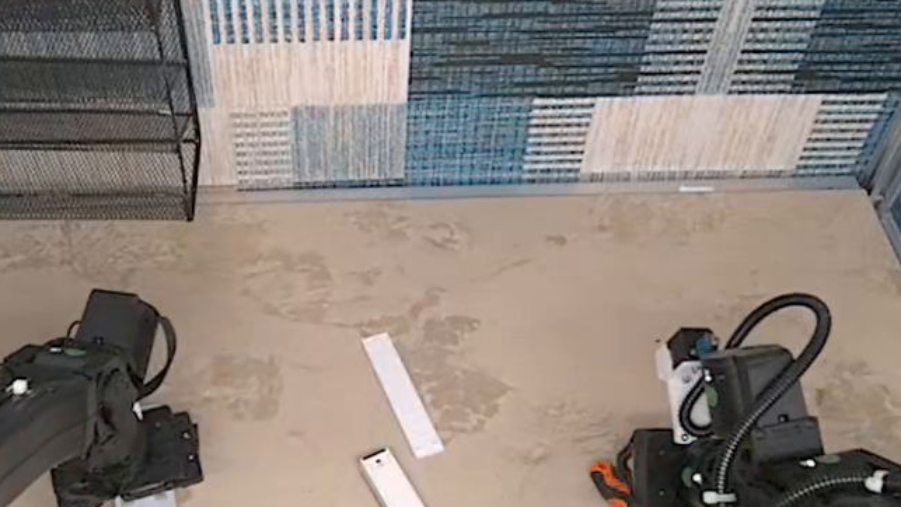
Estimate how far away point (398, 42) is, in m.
1.14
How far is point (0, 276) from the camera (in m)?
1.17
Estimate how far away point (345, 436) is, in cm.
104.4
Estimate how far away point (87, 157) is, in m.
1.22
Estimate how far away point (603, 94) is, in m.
1.21
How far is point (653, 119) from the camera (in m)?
1.23
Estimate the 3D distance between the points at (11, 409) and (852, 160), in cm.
106.7
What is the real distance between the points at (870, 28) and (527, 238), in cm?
42.2
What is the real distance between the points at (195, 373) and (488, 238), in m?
0.37
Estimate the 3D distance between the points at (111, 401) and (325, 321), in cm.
42.3
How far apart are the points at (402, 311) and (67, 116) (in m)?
0.44
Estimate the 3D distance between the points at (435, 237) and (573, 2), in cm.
29.1
